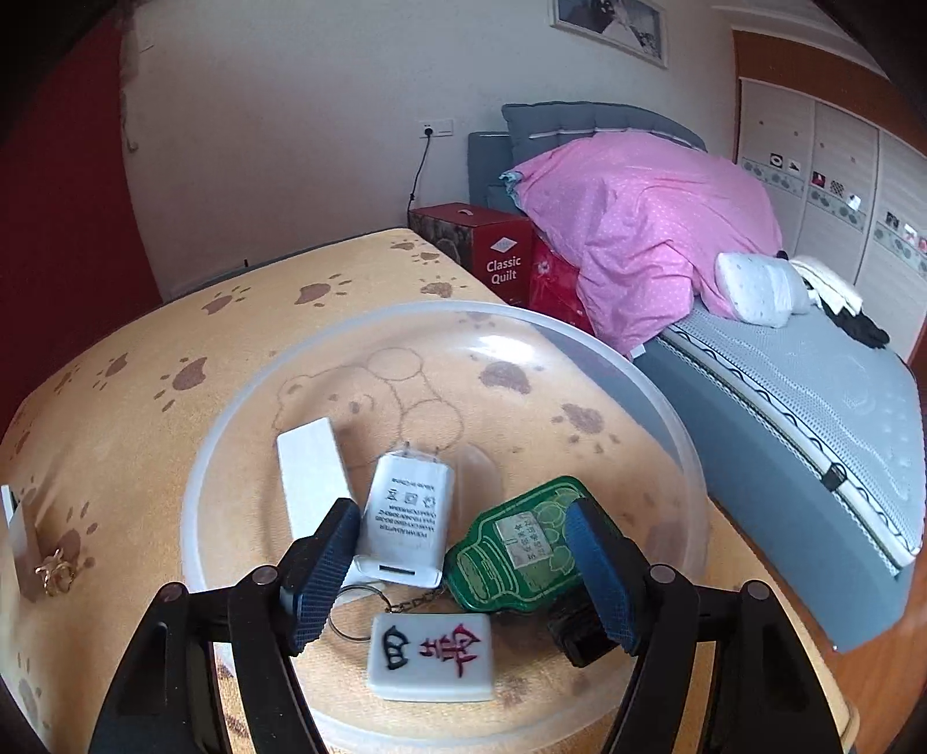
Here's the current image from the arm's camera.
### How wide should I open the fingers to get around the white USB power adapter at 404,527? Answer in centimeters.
2.9 cm

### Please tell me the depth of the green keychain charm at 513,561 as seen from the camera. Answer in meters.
0.114 m

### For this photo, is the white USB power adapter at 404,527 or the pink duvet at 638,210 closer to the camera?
the white USB power adapter

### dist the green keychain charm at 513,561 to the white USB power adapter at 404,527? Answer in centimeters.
3.9 cm

